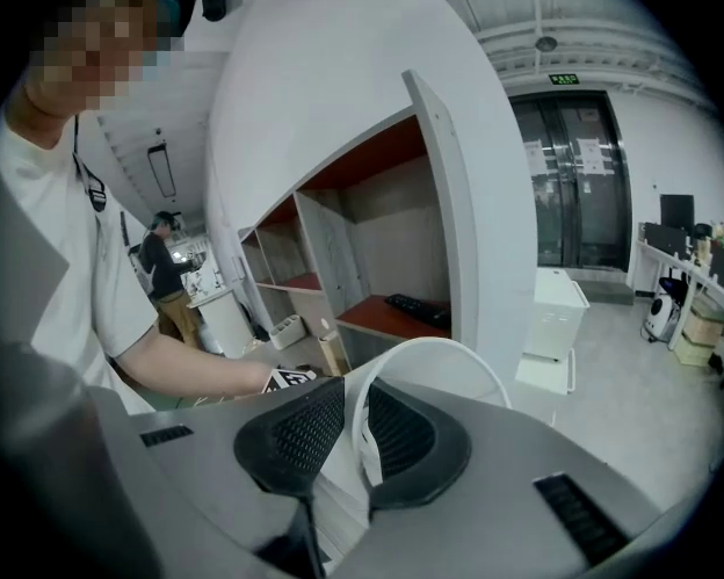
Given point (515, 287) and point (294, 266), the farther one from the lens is point (294, 266).
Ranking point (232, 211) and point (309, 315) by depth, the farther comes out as point (232, 211).
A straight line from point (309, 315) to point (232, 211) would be 110.3 cm long.
